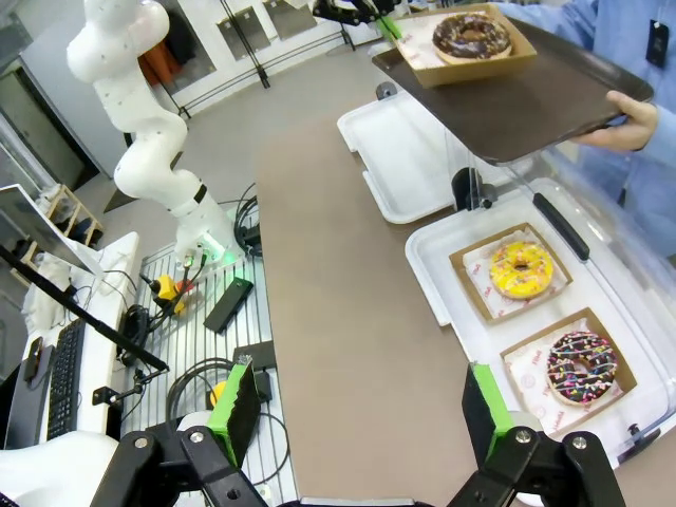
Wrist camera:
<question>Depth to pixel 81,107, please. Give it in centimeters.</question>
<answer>302.4cm</answer>
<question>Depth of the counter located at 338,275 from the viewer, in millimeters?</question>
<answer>661mm</answer>
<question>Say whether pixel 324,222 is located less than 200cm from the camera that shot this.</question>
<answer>Yes</answer>
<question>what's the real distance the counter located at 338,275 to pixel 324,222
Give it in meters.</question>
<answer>0.143m</answer>
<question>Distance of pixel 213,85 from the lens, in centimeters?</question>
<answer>365.5cm</answer>
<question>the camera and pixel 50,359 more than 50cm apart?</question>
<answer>Yes</answer>
